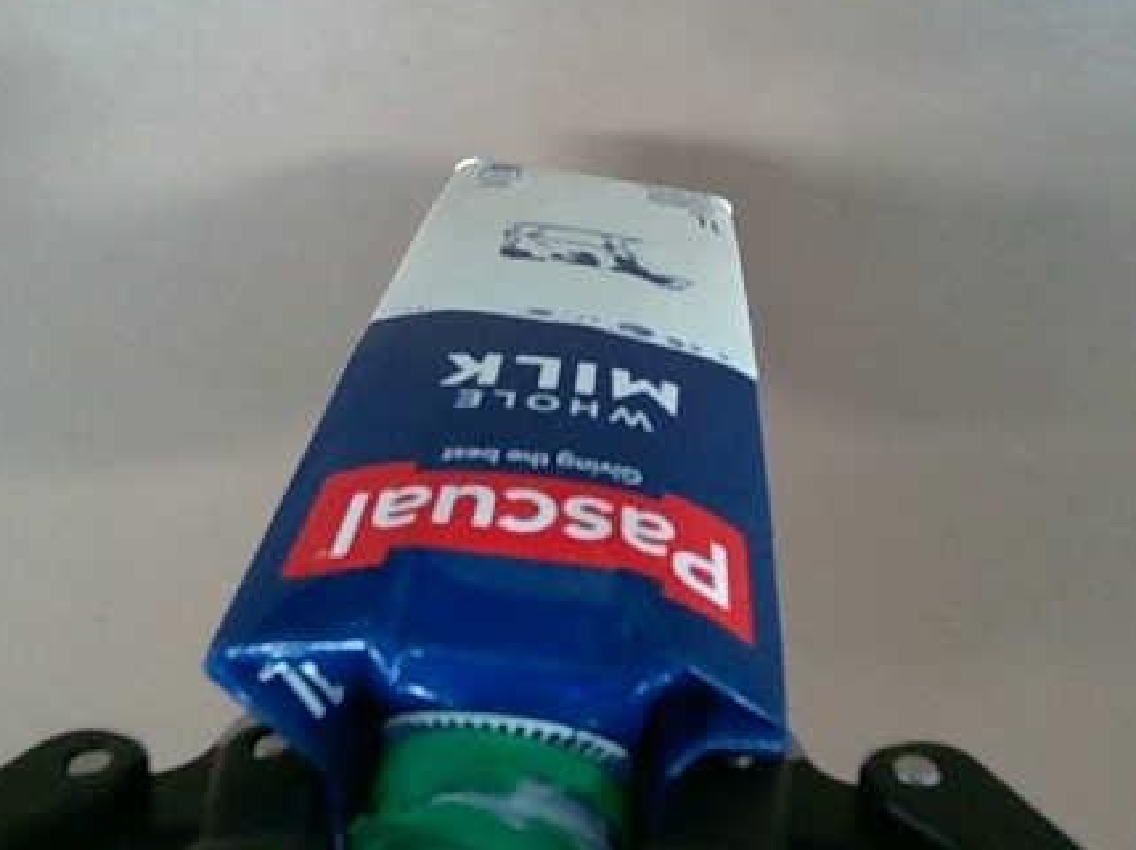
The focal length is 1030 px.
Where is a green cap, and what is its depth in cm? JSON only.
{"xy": [488, 832], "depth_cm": 10.5}
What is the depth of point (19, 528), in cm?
40.4
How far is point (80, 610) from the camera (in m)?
0.415
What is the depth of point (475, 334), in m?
0.166
